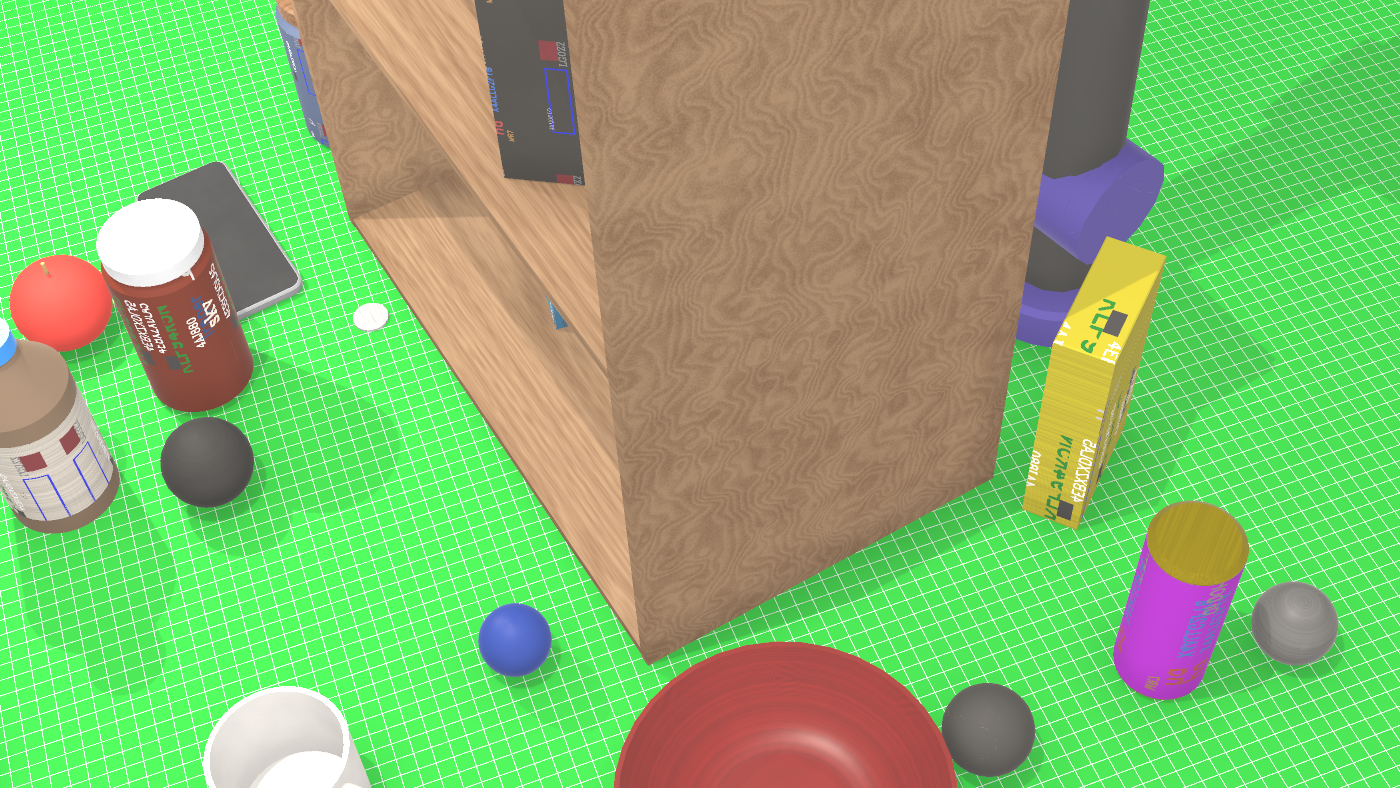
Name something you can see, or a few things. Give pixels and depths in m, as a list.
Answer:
- box (1091, 380): 1.030 m

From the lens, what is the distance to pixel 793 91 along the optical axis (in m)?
0.799

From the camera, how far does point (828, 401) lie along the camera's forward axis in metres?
0.995

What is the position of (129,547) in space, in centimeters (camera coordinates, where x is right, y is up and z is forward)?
(-35.6, -9.6, 115.8)

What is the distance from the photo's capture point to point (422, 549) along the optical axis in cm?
115.0

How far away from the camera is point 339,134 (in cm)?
125.0

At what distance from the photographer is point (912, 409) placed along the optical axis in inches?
41.36

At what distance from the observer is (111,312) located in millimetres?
1252

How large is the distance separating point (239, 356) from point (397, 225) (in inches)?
6.38

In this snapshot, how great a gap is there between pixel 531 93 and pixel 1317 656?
0.546m

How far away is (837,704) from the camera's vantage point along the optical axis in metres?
1.056

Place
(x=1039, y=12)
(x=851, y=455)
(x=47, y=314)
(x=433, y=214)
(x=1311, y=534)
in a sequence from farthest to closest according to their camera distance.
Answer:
(x=433, y=214) > (x=47, y=314) > (x=1311, y=534) > (x=851, y=455) > (x=1039, y=12)

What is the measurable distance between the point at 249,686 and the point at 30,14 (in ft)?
2.155

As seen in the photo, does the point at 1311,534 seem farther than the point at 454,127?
Yes

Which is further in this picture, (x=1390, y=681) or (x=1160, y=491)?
(x=1160, y=491)

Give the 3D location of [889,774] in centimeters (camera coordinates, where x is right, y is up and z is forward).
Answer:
(10.6, -21.2, 103.5)

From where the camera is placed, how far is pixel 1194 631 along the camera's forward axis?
1004 mm

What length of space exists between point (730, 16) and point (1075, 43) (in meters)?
0.360
